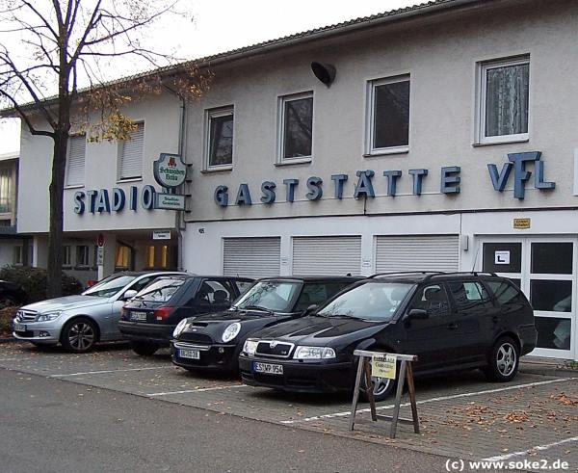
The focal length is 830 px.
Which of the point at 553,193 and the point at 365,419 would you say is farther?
the point at 553,193

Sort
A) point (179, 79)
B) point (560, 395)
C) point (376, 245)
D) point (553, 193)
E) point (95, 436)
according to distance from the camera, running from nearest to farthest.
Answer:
point (95, 436) < point (560, 395) < point (553, 193) < point (376, 245) < point (179, 79)

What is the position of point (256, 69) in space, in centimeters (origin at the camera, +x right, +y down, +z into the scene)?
(-80, -411, 2034)

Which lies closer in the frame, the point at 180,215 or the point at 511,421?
the point at 511,421

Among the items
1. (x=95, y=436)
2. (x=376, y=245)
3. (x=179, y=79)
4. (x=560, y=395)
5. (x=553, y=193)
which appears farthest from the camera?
(x=179, y=79)

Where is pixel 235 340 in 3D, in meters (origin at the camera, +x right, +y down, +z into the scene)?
(-0.77, 1.50, 11.91)

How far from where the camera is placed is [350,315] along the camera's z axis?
36.4 ft

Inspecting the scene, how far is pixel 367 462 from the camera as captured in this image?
7180mm

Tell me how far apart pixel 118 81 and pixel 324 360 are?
13.9 m

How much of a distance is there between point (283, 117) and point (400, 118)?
143 inches

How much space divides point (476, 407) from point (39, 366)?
752 cm

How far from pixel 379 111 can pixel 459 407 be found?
897cm

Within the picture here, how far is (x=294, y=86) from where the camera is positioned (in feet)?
63.8

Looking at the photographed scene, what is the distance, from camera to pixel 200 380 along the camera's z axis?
12.4 metres

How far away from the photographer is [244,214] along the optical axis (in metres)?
20.4

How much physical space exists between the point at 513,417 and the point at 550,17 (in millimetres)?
8309

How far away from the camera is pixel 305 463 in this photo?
7082mm

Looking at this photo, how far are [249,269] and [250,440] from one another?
12.5m

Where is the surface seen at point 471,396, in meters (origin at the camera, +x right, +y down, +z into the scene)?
(2.43, 2.13, 10.99)

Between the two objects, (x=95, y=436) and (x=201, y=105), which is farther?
(x=201, y=105)

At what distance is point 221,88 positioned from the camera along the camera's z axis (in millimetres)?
21312

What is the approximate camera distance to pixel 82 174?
25.8 m

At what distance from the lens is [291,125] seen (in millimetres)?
19641
